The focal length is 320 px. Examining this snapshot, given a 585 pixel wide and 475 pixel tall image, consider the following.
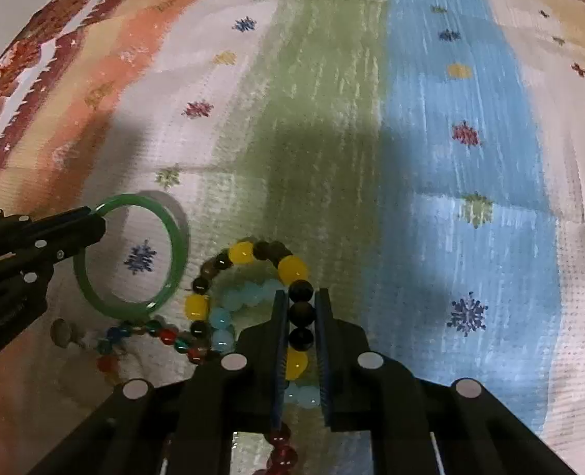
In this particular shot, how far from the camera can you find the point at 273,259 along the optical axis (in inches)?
6.27

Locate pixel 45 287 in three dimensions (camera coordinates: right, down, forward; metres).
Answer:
(-0.113, 0.024, 0.112)

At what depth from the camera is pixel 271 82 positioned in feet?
0.704

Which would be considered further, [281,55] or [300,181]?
[281,55]

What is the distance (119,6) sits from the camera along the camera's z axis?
1.104 ft

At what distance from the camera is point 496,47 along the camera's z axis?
7.86 inches

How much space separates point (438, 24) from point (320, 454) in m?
0.334

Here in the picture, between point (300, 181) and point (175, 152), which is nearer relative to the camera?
point (300, 181)

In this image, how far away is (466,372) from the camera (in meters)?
0.132

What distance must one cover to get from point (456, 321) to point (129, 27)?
445 millimetres

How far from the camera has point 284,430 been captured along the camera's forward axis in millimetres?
135

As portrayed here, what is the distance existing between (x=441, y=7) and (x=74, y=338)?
41.9cm

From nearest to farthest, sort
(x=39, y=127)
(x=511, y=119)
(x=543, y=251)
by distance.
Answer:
(x=543, y=251) → (x=511, y=119) → (x=39, y=127)

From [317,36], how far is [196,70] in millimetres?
107

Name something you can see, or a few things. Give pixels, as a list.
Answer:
- multicoloured bead strand (147, 331)
- yellow-and-dark bead bracelet (241, 254)
- light blue bead bracelet (246, 296)

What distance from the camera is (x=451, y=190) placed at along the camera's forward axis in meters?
0.164

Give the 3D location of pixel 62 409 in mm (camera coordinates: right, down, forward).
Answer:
(-156, 118, 148)

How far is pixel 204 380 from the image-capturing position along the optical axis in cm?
7.0
